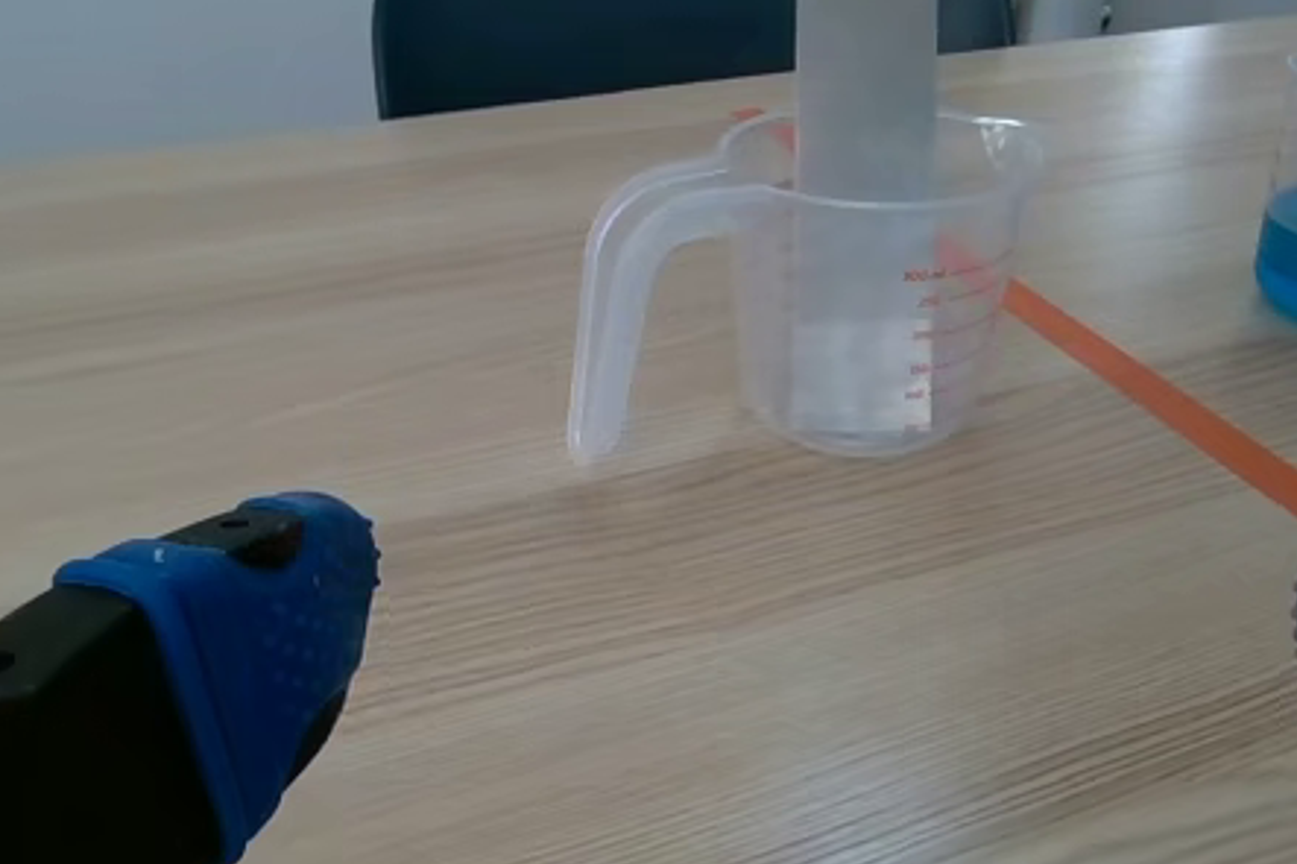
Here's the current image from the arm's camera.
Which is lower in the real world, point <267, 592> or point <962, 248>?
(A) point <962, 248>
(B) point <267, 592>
(A) point <962, 248>
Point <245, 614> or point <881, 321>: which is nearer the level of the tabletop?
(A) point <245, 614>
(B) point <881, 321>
(B) point <881, 321>
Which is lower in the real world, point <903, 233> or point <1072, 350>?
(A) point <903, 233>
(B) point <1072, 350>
(B) point <1072, 350>
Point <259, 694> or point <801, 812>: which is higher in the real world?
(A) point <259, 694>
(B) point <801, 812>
(A) point <259, 694>
